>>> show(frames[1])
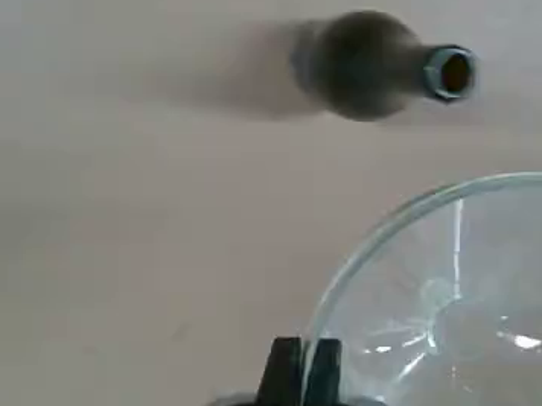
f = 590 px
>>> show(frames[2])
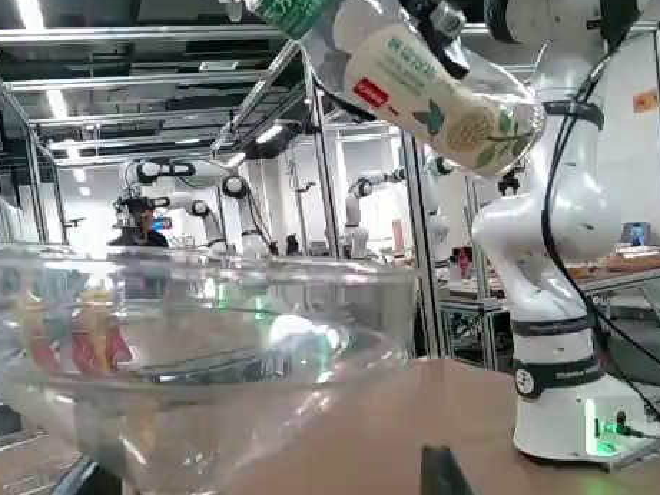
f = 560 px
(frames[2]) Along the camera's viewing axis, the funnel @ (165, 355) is 0.105 m out.
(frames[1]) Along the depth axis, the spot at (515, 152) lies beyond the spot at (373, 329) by 0.449 m.
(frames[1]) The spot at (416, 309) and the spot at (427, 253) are 0.016 m apart.
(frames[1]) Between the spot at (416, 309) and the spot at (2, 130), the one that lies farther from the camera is the spot at (2, 130).
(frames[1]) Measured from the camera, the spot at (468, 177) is 0.601 m away.
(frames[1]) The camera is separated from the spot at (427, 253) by 0.152 m.
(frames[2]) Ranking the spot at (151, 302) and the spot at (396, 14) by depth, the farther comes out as the spot at (396, 14).
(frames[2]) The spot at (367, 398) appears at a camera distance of 1.228 m.
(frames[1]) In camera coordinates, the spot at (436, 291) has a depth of 0.156 m.
